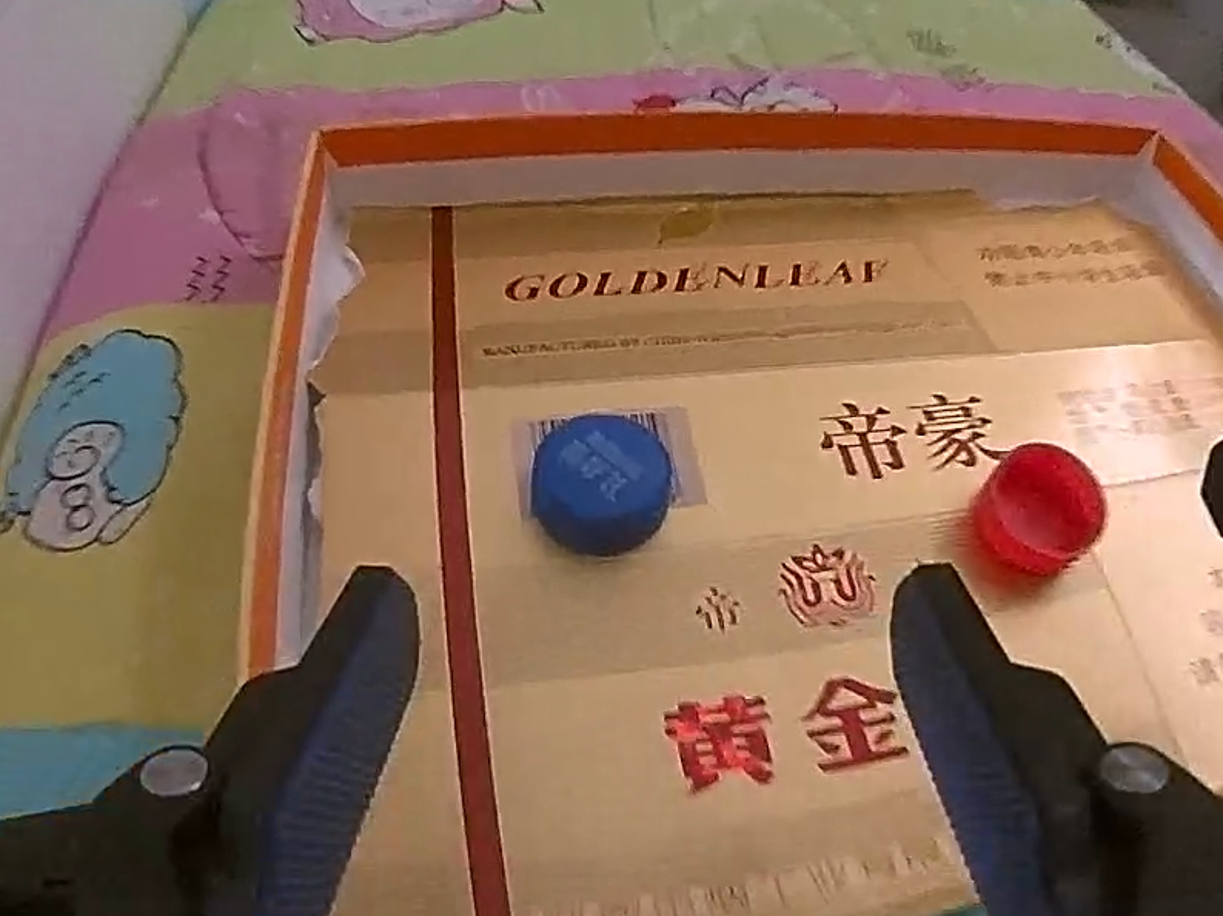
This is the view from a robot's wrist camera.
(1) In comparison with the red cap at (x=1043, y=508), is the blue cap at (x=598, y=487) positioned left or right in the photo?
Solution: Left.
(2) With the shallow orange-rimmed cardboard tray at (x=658, y=758) as the reference, is the red cap at (x=1043, y=508) to its left or right in the image?
Solution: Right.
(3) Is the blue cap at (x=598, y=487) wider than 50 millimetres in width? Yes or no?
Solution: No.
(4) Which is it in the photo: is the red cap at (x=1043, y=508) up or down from the shallow orange-rimmed cardboard tray at (x=658, y=758)?
Solution: Up.
(5) Moving the blue cap at (x=598, y=487) toward the shallow orange-rimmed cardboard tray at (x=658, y=758): up or down, as seen in the picture?
Solution: Down.
